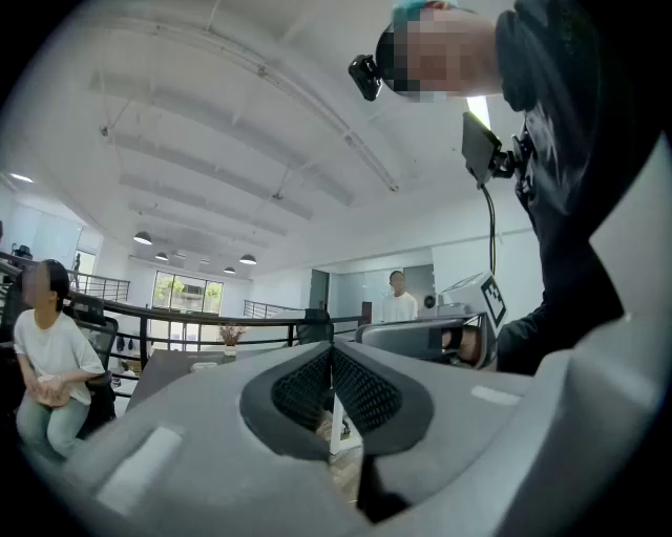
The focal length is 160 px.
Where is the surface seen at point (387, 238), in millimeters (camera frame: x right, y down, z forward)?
(1018, -556, 2955)

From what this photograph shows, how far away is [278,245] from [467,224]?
18.573 feet

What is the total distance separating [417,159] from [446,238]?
138.2 cm

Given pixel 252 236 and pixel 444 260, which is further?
pixel 252 236

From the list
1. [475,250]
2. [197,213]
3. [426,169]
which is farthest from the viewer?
[197,213]

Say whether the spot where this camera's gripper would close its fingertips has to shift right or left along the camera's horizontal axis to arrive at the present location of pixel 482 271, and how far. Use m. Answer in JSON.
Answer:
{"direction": "right", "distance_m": 2.089}

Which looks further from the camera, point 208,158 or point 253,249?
point 253,249

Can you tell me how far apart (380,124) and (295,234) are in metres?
4.138

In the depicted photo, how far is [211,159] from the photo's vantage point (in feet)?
7.816

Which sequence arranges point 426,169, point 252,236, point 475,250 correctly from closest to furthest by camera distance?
1. point 475,250
2. point 426,169
3. point 252,236

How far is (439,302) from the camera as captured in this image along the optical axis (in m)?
1.511

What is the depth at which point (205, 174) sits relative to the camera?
8.192 ft

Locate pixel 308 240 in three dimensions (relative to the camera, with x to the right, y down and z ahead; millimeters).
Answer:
(-815, -799, 4673)

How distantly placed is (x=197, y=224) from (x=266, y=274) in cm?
310.6

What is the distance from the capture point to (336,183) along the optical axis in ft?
10.170

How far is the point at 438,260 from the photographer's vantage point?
2210 millimetres

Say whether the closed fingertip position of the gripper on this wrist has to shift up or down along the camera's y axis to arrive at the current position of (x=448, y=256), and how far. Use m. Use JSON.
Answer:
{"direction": "up", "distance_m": 0.220}

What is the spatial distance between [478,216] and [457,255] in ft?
2.399

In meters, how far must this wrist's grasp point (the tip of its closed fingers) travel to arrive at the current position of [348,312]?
5.556

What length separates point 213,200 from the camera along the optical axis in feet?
11.754

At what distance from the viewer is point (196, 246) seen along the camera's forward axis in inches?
208.19

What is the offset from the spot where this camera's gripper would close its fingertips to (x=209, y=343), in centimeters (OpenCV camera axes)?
(-107.8, 59.8, 95.3)

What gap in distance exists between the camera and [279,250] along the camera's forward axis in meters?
5.676

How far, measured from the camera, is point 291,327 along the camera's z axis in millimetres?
1676

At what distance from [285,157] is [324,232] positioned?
7.129 ft

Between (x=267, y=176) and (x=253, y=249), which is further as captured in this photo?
(x=253, y=249)

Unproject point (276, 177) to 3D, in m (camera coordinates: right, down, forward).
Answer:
(-1.263, -1.935, 3.040)
